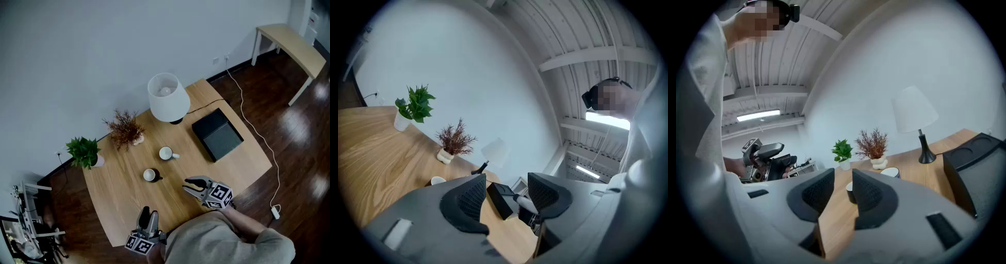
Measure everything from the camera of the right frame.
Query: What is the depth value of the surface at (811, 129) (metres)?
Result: About 2.76 metres.
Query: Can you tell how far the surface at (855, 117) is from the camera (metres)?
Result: It's roughly 1.22 metres from the lens.
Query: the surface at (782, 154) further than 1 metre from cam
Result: yes
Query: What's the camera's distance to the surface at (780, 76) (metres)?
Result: Looks like 1.43 metres.
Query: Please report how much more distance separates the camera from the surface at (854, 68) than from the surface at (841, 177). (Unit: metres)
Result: 0.41 metres farther.
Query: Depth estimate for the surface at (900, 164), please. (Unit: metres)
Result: 0.39 metres.
